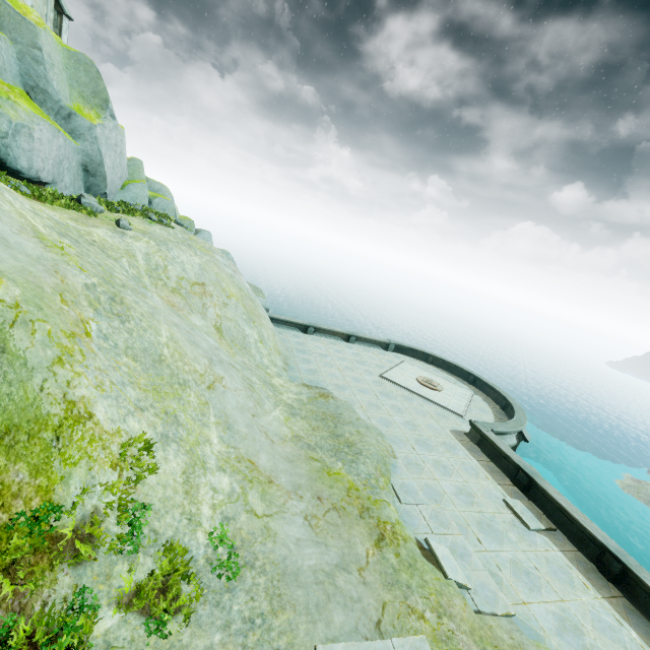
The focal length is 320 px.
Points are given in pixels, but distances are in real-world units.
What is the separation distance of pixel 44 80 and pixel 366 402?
21539 millimetres

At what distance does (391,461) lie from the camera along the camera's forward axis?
42.4 feet

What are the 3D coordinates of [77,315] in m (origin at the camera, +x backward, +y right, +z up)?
(-7.39, -5.62, 0.22)

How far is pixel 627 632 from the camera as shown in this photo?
8.99 metres

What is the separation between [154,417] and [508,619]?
9.86 meters

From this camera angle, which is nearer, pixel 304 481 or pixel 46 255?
pixel 46 255

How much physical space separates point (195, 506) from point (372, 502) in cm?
530

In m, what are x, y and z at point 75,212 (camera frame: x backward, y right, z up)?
(-13.59, -10.42, 4.69)

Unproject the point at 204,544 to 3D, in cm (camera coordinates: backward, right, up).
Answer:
(-698, -259, -473)

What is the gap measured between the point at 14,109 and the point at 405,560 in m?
20.4

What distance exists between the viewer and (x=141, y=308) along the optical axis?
32.4 ft

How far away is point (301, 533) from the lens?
26.9 ft

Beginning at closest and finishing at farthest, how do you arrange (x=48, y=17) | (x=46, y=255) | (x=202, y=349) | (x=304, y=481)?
(x=46, y=255) < (x=304, y=481) < (x=202, y=349) < (x=48, y=17)

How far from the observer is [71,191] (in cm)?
1639

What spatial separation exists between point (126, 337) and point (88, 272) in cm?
208

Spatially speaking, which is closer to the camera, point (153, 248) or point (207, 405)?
point (207, 405)

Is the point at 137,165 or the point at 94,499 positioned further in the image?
the point at 137,165

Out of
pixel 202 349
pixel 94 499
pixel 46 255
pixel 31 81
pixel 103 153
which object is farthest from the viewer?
pixel 103 153

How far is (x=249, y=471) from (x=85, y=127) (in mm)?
18282

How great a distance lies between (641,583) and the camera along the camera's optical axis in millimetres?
9852

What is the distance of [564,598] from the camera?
9.42 metres

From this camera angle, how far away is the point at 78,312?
7.49 meters

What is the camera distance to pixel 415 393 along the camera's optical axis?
20859 mm
